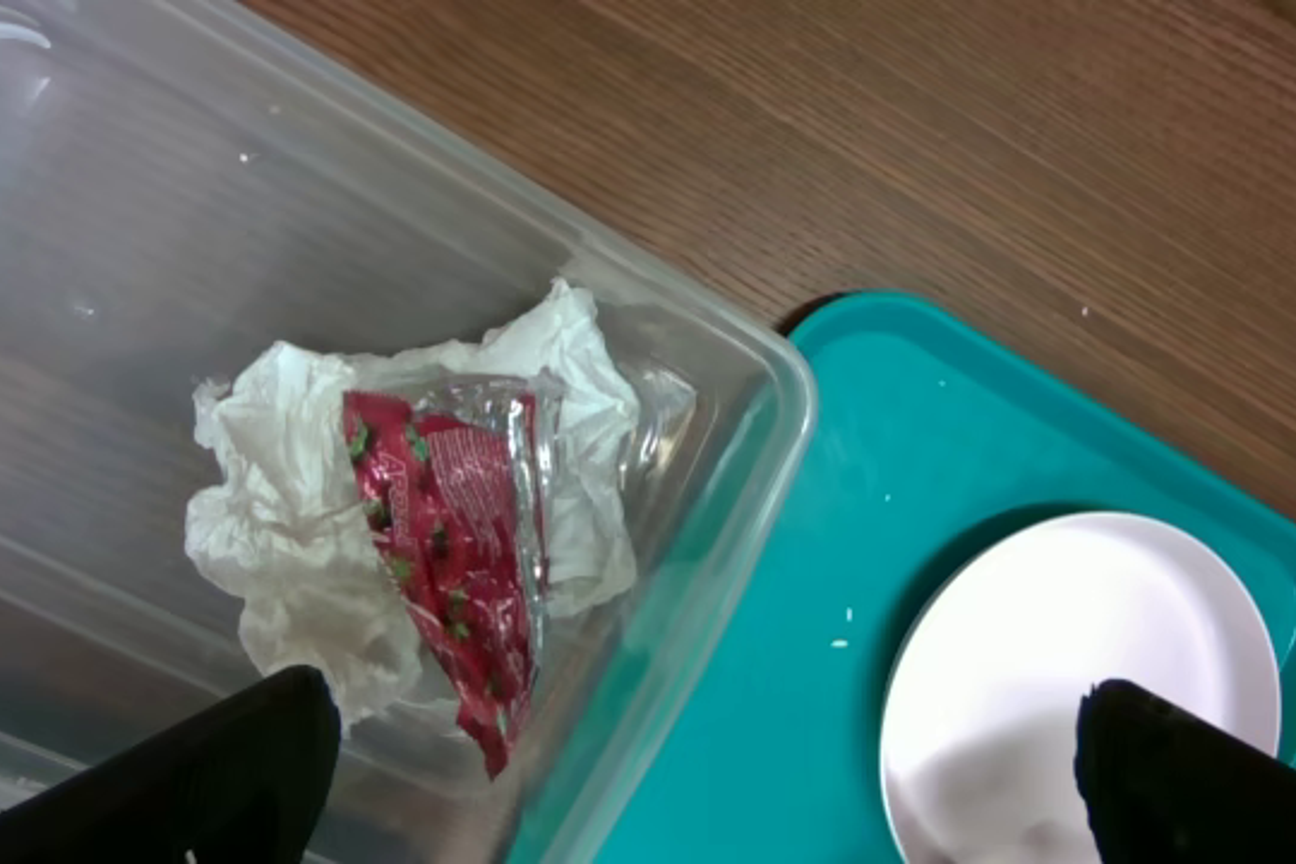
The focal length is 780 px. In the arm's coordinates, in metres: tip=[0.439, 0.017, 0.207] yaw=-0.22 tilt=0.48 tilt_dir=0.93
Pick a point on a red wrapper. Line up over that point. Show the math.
Red wrapper: at (450, 452)
Going straight down, the gripper lands at: (602, 520)
Gap right in the image ≈ -0.047 m
Gap up in the image ≈ 0.024 m
Image right, in the arm's axes = (cos(yaw), sin(yaw)) = (cos(-0.22), sin(-0.22)) = (0.976, -0.218)
Image up, in the arm's axes = (-sin(yaw), cos(yaw)) = (0.218, 0.976)
Move = gap right · image right + gap up · image up = -0.047 · (0.976, -0.218) + 0.024 · (0.218, 0.976) = (-0.041, 0.034) m
Goal = tip + move = (0.439, 0.017) + (-0.041, 0.034) = (0.398, 0.051) m
Length of the move = √((-0.041)² + 0.034²) = 0.053 m
Lined up before moving (within 0.02 m)? 0.053 ≥ 0.02, so no
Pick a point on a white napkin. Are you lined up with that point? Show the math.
White napkin: at (279, 541)
Going straight down, the gripper lands at: (602, 520)
Gap right in the image ≈ -0.101 m
Gap up in the image ≈ -0.005 m
Image right, in the arm's axes = (cos(yaw), sin(yaw)) = (cos(-0.22), sin(-0.22)) = (0.976, -0.218)
Image up, in the arm's axes = (-sin(yaw), cos(yaw)) = (0.218, 0.976)
Move = gap right · image right + gap up · image up = -0.101 · (0.976, -0.218) + (-0.005) · (0.218, 0.976) = (-0.100, 0.017) m
Goal = tip + move = (0.439, 0.017) + (-0.100, 0.017) = (0.339, 0.034) m
Length of the move = √((-0.100)² + 0.017²) = 0.101 m
Lined up (within 0.02 m)? 0.101 ≥ 0.02, so no
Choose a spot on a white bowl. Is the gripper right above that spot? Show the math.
White bowl: at (1100, 598)
Going straight down, the gripper lands at: (602, 520)
Gap right in the image ≈ 0.218 m
Gap up in the image ≈ -0.043 m
Image right, in the arm's axes = (cos(yaw), sin(yaw)) = (cos(-0.22), sin(-0.22)) = (0.976, -0.218)
Image up, in the arm's axes = (-sin(yaw), cos(yaw)) = (0.218, 0.976)
Move = gap right · image right + gap up · image up = 0.218 · (0.976, -0.218) + (-0.043) · (0.218, 0.976) = (0.203, -0.089) m
Goal = tip + move = (0.439, 0.017) + (0.203, -0.089) = (0.642, -0.072) m
Length of the move = √(0.203² + (-0.089)²) = 0.222 m
Lined up (within 0.02 m)? 0.222 ≥ 0.02, so no
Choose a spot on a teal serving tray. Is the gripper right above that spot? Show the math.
Teal serving tray: at (961, 447)
Going straight down, the gripper lands at: (602, 520)
Gap right in the image ≈ 0.153 m
Gap up in the image ≈ 0.023 m
Image right, in the arm's axes = (cos(yaw), sin(yaw)) = (cos(-0.22), sin(-0.22)) = (0.976, -0.218)
Image up, in the arm's axes = (-sin(yaw), cos(yaw)) = (0.218, 0.976)
Move = gap right · image right + gap up · image up = 0.153 · (0.976, -0.218) + 0.023 · (0.218, 0.976) = (0.154, -0.011) m
Goal = tip + move = (0.439, 0.017) + (0.154, -0.011) = (0.593, 0.006) m
Length of the move = √(0.154² + (-0.011)²) = 0.154 m
Lined up (within 0.02 m)? 0.154 ≥ 0.02, so no
